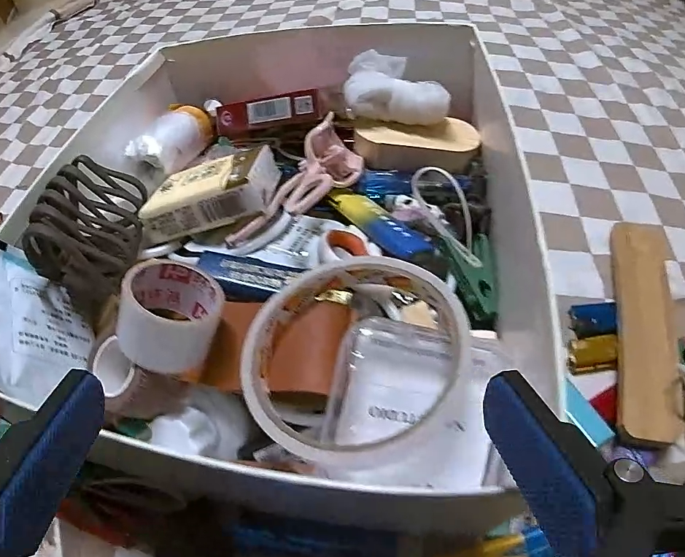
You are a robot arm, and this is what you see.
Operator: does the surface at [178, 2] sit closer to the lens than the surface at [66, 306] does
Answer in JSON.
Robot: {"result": false}
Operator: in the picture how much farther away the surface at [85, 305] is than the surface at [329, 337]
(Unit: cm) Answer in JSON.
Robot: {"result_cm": 2.8}
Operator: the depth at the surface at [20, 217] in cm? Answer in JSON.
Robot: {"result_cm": 20.4}
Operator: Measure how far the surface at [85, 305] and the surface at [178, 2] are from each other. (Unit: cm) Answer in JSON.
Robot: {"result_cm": 74.3}
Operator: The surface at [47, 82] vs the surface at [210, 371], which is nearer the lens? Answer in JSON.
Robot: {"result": "surface at [210, 371]"}
